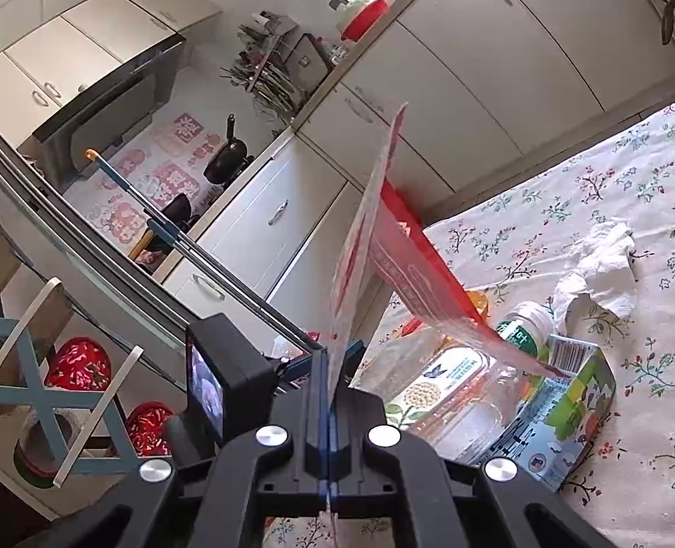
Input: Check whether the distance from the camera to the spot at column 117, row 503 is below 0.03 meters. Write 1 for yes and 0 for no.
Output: 0
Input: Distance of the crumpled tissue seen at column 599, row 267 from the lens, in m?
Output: 0.218 meters
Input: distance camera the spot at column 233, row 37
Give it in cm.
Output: 181.4 centimeters
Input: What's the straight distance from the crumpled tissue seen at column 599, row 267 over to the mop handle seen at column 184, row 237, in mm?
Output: 796 millimeters
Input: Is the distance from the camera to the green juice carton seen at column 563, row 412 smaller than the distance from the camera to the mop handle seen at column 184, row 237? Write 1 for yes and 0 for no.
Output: 1
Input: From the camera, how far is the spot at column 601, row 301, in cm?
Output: 20.7 centimeters
